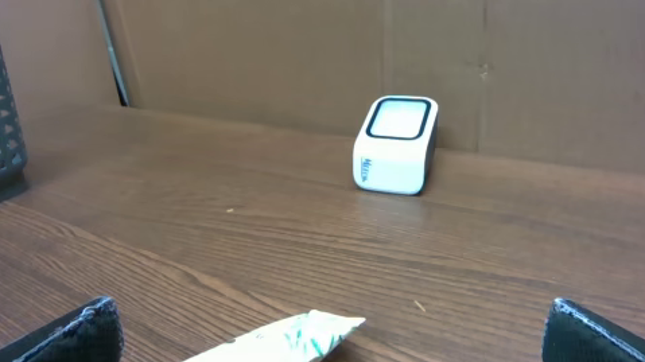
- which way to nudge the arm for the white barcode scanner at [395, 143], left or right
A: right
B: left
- A: right
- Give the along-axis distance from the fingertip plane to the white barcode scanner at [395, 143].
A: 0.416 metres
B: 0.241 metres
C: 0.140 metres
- A: 0.416 metres
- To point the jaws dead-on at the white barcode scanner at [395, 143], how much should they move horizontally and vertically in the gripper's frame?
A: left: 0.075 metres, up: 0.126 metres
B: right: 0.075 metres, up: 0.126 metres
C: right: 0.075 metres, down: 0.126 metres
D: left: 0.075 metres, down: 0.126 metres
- C: right: 0.075 metres, down: 0.126 metres
